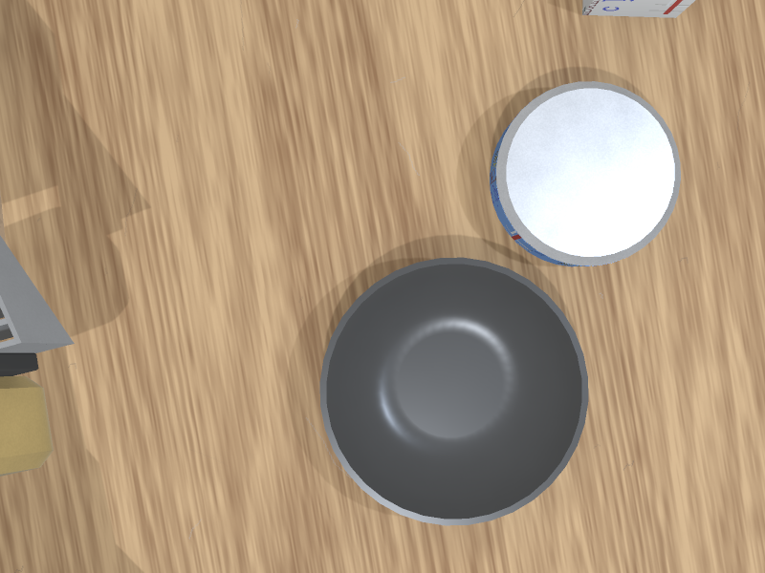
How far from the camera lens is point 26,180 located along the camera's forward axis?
459 millimetres

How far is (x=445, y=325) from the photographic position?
45.6cm

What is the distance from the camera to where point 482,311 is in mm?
453

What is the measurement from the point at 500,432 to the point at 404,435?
0.154ft

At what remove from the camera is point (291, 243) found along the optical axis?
1.508 feet

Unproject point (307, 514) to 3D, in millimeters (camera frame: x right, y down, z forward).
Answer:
(-37, 113, 461)

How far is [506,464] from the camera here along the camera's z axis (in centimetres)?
44.8

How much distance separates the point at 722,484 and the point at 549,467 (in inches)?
3.76

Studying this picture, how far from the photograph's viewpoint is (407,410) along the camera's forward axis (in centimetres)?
45.6

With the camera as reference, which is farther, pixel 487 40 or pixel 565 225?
pixel 487 40

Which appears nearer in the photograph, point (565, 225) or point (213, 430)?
point (565, 225)

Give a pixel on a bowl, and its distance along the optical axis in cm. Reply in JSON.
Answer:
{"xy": [454, 391], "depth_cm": 45.6}

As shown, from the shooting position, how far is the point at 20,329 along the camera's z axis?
296mm

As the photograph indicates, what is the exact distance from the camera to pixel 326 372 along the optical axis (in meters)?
0.430

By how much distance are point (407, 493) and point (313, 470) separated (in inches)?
2.01

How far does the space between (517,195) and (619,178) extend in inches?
1.84

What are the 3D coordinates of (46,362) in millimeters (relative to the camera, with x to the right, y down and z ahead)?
(-166, 38, 460)
